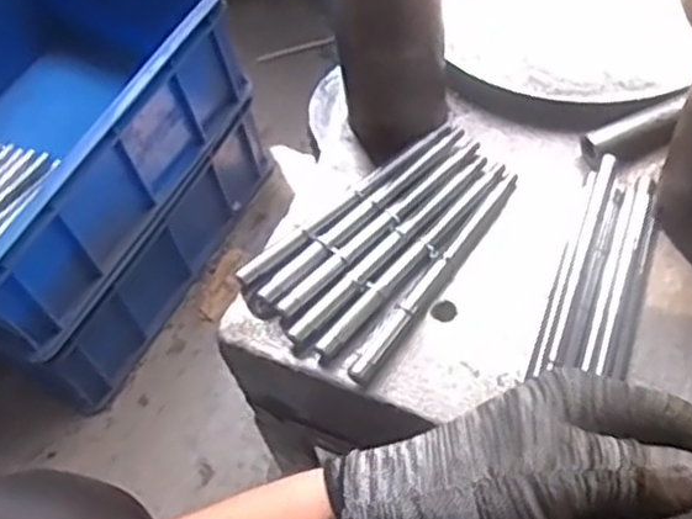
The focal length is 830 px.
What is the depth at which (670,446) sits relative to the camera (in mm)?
304

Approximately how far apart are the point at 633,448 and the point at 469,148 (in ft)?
0.854

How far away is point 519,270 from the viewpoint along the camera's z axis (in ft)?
1.556

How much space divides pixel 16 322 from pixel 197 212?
10.06 inches

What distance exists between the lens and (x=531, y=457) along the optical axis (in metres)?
0.287

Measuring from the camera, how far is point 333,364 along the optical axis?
458 millimetres

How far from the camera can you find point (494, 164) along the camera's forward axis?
508mm

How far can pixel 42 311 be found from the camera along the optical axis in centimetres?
79.9

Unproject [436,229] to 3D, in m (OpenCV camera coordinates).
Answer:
(0.055, -0.017, 0.485)

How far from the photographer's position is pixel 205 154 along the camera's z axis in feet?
3.084

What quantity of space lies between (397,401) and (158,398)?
552mm

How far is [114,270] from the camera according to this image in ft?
2.871

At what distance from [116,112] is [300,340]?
416 mm

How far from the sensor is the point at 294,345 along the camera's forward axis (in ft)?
1.529

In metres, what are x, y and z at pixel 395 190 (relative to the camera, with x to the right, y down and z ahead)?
(0.032, -0.041, 0.501)

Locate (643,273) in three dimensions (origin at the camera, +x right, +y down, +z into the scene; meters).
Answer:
(0.167, 0.008, 0.449)

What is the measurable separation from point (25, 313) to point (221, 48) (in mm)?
338
